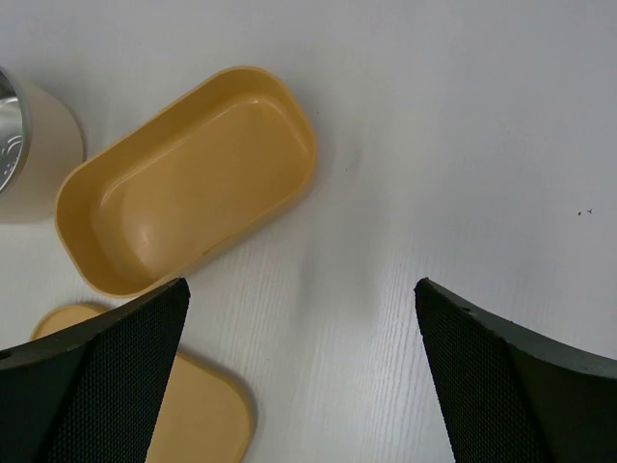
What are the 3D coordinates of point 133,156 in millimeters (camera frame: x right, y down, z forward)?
(-132, -59, 284)

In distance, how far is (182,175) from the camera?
29.5cm

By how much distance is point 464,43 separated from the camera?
286mm

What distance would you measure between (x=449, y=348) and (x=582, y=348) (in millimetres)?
222

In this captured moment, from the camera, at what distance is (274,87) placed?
265mm

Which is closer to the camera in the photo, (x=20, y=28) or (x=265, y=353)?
(x=265, y=353)

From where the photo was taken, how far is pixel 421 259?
0.280 m

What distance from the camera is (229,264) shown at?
0.956 feet

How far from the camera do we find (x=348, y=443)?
277 mm

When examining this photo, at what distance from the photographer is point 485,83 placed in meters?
0.283

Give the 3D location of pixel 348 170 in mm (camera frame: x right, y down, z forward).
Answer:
(31, -49, 288)

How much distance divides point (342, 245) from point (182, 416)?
0.578 feet

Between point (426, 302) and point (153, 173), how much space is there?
0.793 ft

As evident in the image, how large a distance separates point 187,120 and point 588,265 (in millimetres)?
312

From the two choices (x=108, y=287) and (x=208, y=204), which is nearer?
(x=108, y=287)

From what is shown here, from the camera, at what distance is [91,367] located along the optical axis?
0.082 metres

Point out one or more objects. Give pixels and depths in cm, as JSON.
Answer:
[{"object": "lunch box", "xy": [188, 178], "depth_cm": 29.5}]

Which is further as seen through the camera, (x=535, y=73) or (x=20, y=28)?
(x=20, y=28)
